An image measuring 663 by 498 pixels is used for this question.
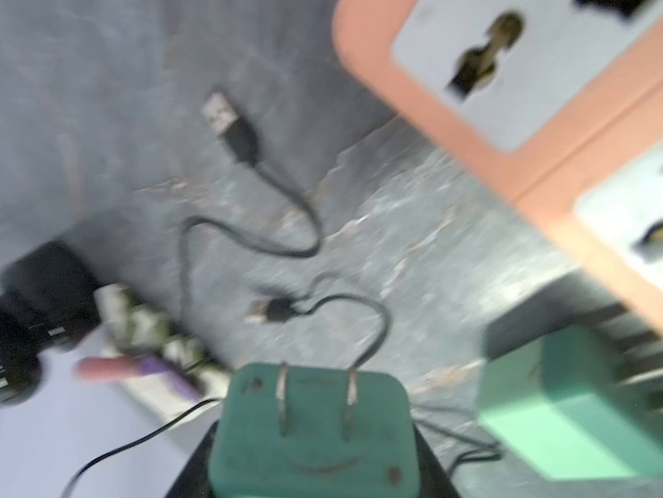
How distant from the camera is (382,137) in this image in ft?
0.401

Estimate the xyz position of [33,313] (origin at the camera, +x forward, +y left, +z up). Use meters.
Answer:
(0.279, 0.251, -0.050)

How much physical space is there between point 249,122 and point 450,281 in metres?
0.101

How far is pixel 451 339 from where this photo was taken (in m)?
0.160

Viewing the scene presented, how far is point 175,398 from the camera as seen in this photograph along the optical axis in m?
0.382

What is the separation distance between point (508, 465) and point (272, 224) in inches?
6.61

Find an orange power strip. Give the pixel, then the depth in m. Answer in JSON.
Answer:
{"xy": [564, 99], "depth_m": 0.070}

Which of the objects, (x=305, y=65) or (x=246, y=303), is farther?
(x=246, y=303)

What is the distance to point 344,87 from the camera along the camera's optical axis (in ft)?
0.388

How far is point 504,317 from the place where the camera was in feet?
0.465

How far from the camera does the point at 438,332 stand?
0.161 meters

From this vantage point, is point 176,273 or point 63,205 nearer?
point 176,273

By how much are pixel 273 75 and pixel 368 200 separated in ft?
0.183

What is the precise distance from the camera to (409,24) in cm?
7.3

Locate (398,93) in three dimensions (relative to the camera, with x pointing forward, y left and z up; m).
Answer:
(0.082, -0.015, 0.033)

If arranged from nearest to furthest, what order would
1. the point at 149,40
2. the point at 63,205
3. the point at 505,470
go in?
the point at 149,40, the point at 505,470, the point at 63,205

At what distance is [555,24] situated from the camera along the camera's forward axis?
0.211ft

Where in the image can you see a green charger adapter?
(313, 443)

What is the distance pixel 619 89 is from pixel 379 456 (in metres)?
0.075
